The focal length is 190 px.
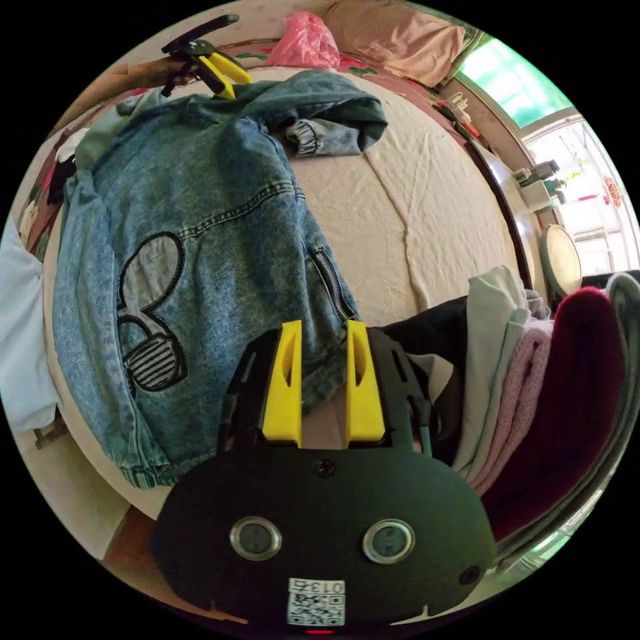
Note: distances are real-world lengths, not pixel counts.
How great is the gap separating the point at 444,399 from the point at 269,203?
0.851 ft

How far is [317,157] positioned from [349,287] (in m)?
0.24

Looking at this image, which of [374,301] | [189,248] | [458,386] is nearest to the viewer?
[458,386]

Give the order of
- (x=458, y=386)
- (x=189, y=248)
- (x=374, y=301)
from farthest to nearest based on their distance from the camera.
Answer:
(x=374, y=301) → (x=189, y=248) → (x=458, y=386)

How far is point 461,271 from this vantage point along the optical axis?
1.027 ft

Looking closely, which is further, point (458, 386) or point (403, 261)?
point (403, 261)

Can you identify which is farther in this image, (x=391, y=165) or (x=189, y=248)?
(x=391, y=165)

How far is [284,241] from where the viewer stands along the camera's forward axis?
19.5 cm

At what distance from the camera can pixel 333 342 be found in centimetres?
22.6

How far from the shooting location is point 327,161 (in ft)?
0.80

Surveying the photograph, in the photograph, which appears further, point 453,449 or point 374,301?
point 374,301

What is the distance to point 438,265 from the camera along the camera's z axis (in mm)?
295

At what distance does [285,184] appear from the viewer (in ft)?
0.58

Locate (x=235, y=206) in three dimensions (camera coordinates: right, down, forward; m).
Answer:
(-0.109, -0.152, 0.195)

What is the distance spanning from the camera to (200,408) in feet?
0.64

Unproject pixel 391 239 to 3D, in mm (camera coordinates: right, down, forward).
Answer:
(114, -139, 271)

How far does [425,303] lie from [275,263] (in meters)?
0.24

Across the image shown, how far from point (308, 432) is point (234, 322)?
18.3 centimetres

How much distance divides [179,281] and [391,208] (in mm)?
341

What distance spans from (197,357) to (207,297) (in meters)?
0.07

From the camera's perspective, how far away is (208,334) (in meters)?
0.19

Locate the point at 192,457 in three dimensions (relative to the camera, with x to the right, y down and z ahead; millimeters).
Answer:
(-189, 193, 192)

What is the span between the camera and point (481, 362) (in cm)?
10.8
